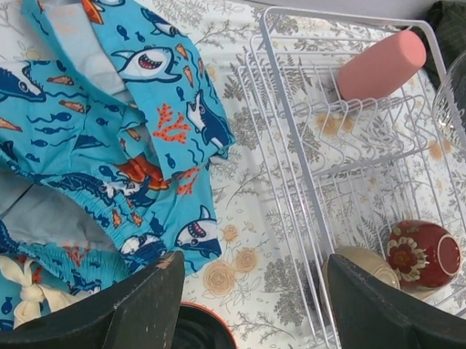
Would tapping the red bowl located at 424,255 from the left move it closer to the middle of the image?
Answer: no
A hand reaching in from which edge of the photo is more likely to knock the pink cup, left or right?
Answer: right
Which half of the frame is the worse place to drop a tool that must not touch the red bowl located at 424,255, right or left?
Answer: right
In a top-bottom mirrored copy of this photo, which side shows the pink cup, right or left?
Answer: right
